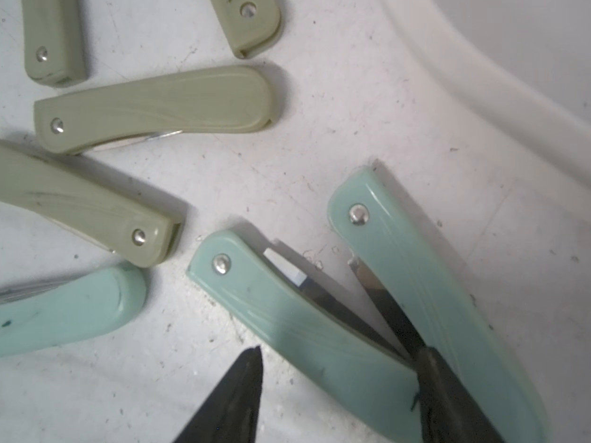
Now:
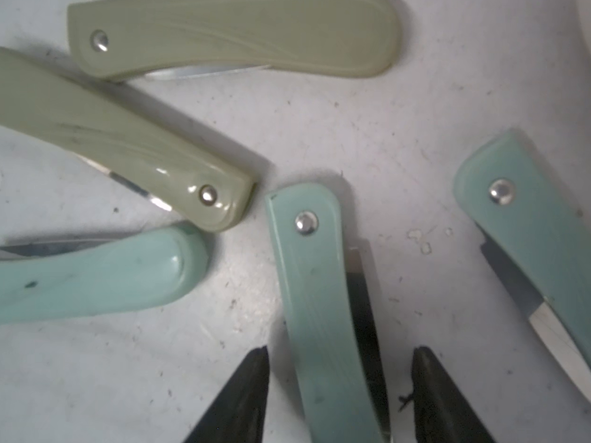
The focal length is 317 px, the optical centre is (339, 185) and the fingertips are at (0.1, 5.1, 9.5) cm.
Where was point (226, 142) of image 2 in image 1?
[157, 193]
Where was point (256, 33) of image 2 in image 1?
[169, 107]
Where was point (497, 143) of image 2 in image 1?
[355, 175]
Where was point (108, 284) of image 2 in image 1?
[66, 317]
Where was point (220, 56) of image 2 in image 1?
[143, 128]
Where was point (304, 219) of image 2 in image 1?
[220, 260]
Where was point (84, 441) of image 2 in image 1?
out of view
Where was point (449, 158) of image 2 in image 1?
[330, 188]
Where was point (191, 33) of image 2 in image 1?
[123, 112]
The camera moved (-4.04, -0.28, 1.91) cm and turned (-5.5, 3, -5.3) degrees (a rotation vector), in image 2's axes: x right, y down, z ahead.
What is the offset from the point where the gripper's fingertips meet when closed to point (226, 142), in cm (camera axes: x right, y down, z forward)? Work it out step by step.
In image 1: (157, 193)
Lens distortion: small
Corrected for the turn = (157, 193) rotated by (5.5, -3, 5.3) degrees = (135, 144)
Shift in x = 135 − 226 = -91 px
Pixels from centre = 135 − 339 = -204 px
Depth = (focal length × move right − pixels from centre × move ahead) / shift = (317 × (-4.04) − (-204) × 1.91) / (-91) = (-1280.68 − (-389.64)) / (-91) = -891.04 / (-91) = 9.8 cm
Right of the camera = (x − centre x) × depth / focal length = (226 − 339) × 9.8 / 317 = -3.5 cm
Down from the camera = (y − centre y) × depth / focal length = (142 − 185) × 9.8 / 317 = -1.3 cm
Offset = (right, down, depth) − fingertips = (-3.5, -1.3, 9.8) − (0.1, 5.1, 9.5) = (-3.6, -6.4, 0.3) cm
Is that point where the fingertips would close? no
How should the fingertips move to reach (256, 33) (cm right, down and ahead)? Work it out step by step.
In image 1: (169, 107)
Lens distortion: small
Corrected for the turn = (169, 107) rotated by (5.5, -3, 5.3) degrees = (151, 54)
Shift in x = 151 − 256 = -105 px
Pixels from centre = 151 − 339 = -188 px
Depth = (focal length × move right − pixels from centre × move ahead) / shift = (317 × (-4.04) − (-188) × 1.91) / (-105) = (-1280.68 − (-359.08)) / (-105) = -921.6 / (-105) = 8.8 cm
Right of the camera ≈ -2.3 cm
Down from the camera ≈ -3.9 cm
Offset = (right, down, depth) − fingertips = (-2.3, -3.9, 8.8) − (0.1, 5.1, 9.5) = (-2.4, -9.0, -0.7) cm
Is that point where the fingertips would close? no
